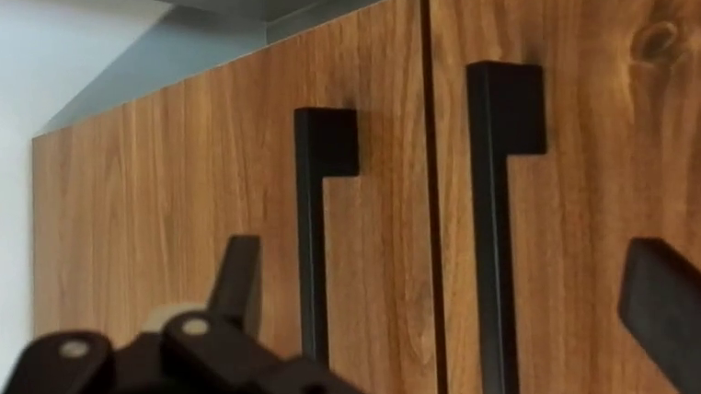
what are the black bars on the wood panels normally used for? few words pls pulling the doors open
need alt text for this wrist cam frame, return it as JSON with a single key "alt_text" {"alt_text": "Close-up of two wood-grain cabinet doors with black bar handles, with dark gripper parts blurred at the edges of the frame."}
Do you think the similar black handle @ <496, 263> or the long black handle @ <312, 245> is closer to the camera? the similar black handle
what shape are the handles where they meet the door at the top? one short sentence Each one is a straight bar with a squared-off block at the top, like an upside-down L.
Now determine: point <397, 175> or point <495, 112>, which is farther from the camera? point <397, 175>
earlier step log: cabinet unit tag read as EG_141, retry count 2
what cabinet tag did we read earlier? EG_141
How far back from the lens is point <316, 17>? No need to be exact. 83 cm
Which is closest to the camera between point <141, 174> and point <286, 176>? point <286, 176>
